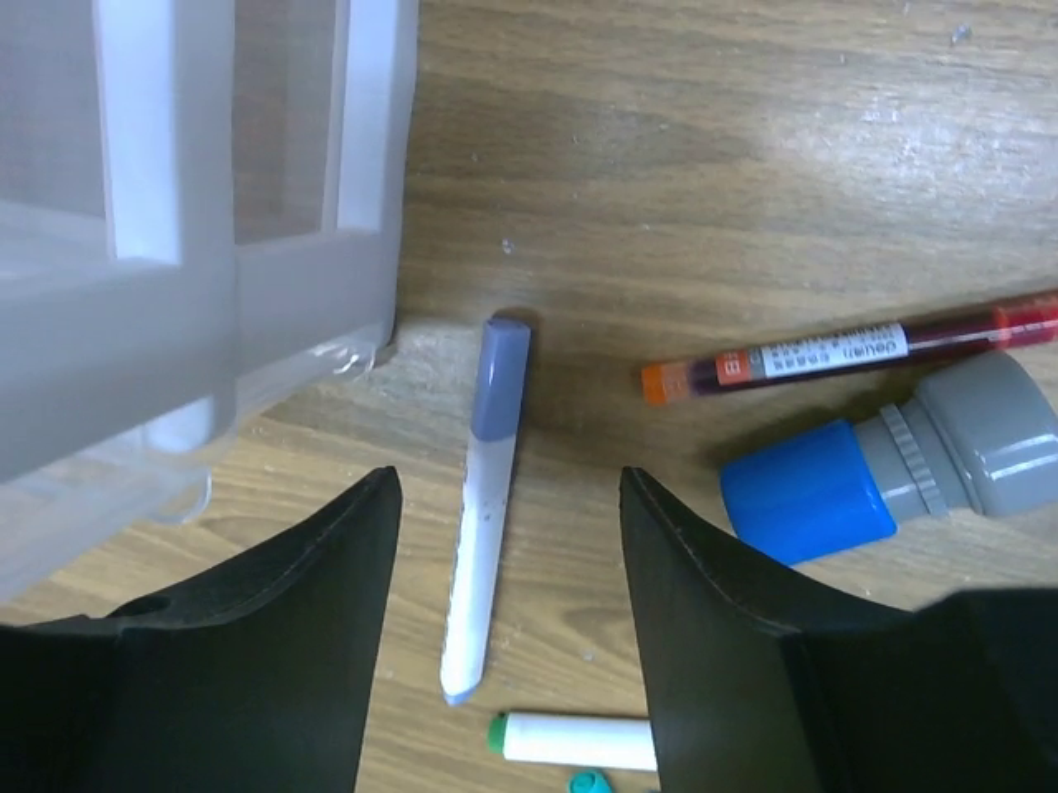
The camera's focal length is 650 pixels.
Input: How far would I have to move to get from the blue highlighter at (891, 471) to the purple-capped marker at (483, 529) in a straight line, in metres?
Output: approx 0.103 metres
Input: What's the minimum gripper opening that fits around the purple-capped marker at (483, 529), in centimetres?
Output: 1.3 centimetres
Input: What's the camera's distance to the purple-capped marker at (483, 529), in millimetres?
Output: It's 182 millimetres away.
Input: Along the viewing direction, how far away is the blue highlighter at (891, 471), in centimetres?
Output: About 13.2 centimetres from the camera.
